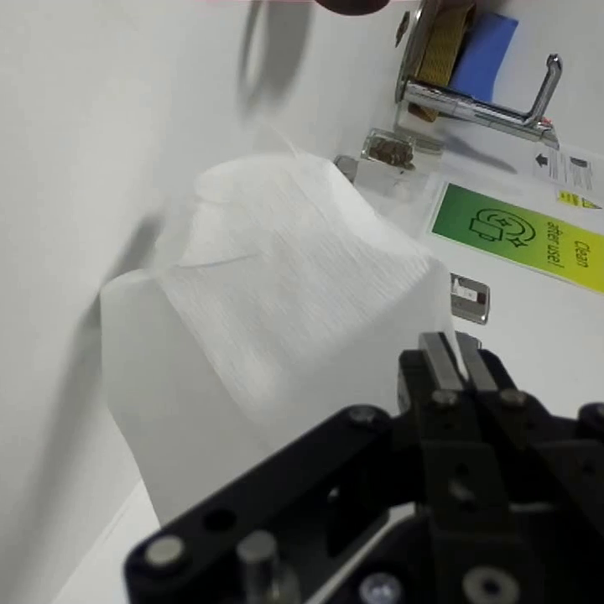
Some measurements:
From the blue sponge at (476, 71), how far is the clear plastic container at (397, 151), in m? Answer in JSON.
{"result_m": 0.485}

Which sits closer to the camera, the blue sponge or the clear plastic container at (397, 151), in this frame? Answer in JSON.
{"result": "clear plastic container"}

